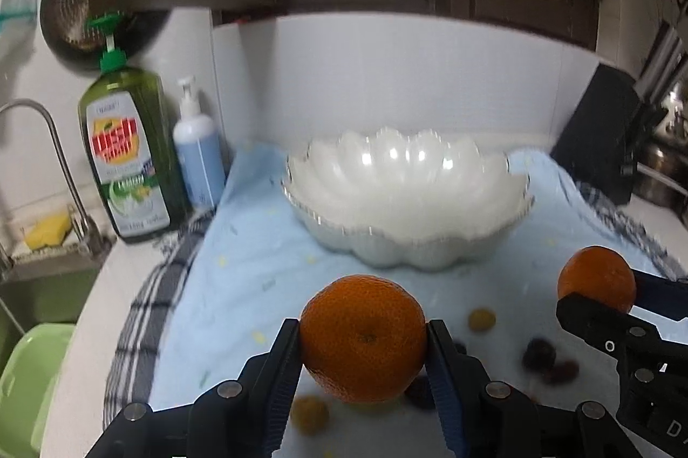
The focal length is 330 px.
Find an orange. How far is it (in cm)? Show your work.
Location: (362, 327)
Edges: (300, 338), (426, 338)
Span in pixels = 426 - 300 = 126 px
Physical span ≈ 4.1 cm
Distance = focal length × physical span / span in pixels = 330 × 4.1 / 126 = 10.7 cm
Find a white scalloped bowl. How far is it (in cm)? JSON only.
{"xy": [422, 201], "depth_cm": 42.5}
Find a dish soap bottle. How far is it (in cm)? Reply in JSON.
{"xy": [197, 143], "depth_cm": 35.7}
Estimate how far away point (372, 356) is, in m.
0.10
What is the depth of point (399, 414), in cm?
20.4
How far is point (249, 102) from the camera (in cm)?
41.2
